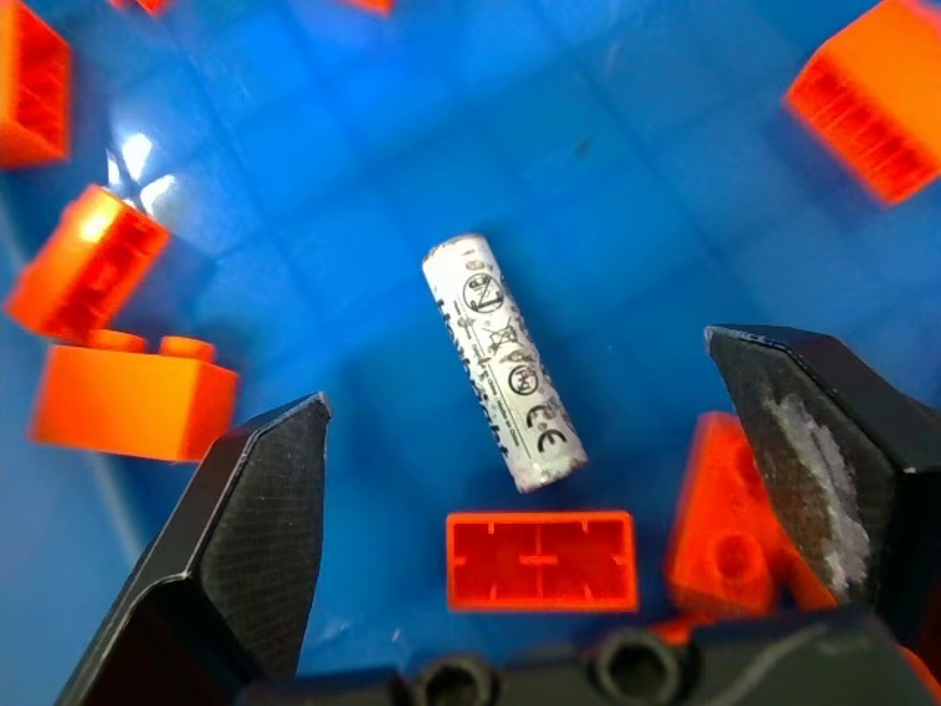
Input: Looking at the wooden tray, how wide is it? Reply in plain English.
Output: I can't answer that: there isn't a wooden tray in the photo.
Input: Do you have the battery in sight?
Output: Yes.
